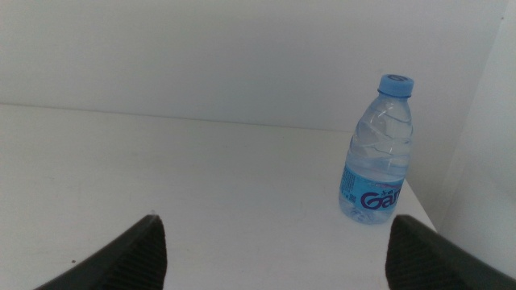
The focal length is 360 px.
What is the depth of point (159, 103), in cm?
62.6
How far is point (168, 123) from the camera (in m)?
0.618
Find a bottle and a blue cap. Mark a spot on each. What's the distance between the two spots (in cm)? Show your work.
Bottle: pixel (380, 144), depth ≈ 36.7 cm
Blue cap: pixel (397, 84), depth ≈ 34.0 cm
Gap in the image plane ≈ 5.5 cm
Depth gap = 36.7 − 34.0 = 2.7 cm
Total distance = √(gap in the image plane² + depth gap²) = √(5.5² + 2.7²) = 6.1 cm
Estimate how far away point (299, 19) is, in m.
0.548
